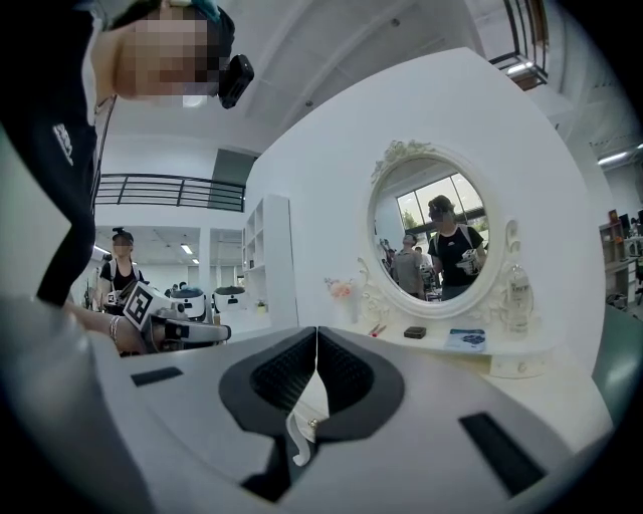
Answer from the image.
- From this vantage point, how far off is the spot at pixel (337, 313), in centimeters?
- 72.8 centimeters.
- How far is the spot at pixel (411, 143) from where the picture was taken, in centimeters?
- 46.9 centimeters.
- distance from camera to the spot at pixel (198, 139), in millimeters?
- 2782 millimeters.
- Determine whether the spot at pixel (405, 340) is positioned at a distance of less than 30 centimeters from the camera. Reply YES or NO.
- NO.
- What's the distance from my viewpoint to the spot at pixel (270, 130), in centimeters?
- 382.4 centimeters.
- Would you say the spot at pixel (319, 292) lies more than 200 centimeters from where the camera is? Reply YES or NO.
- NO.
